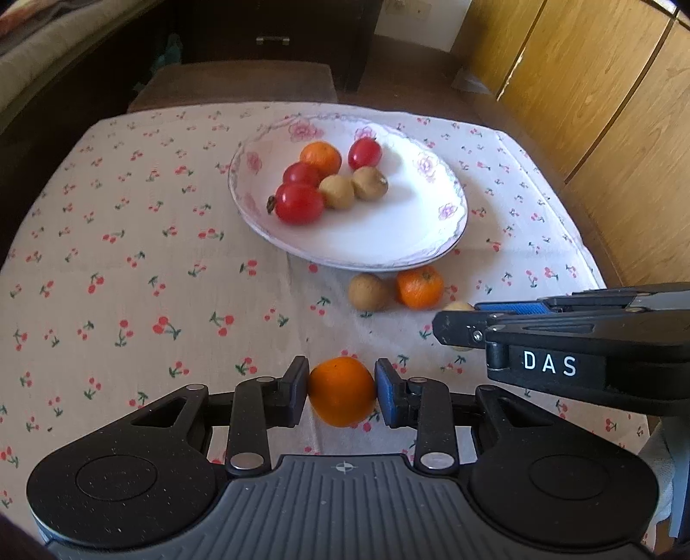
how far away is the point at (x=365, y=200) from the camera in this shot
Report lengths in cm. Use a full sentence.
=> From the viewpoint of this photo, the point at (x=365, y=200) is 25.3 cm away.
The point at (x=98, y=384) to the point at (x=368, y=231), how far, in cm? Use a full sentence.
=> A straight line from the point at (x=98, y=384) to the point at (x=368, y=231) would be 21.3 cm long.
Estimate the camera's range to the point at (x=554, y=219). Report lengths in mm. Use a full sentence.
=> The point at (x=554, y=219) is at a depth of 304 mm.
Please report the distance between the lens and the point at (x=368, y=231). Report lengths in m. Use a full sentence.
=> The point at (x=368, y=231) is at a depth of 0.237 m.
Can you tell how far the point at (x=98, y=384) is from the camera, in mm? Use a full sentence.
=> The point at (x=98, y=384) is at a depth of 145 mm.
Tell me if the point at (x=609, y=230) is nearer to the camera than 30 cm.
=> No.
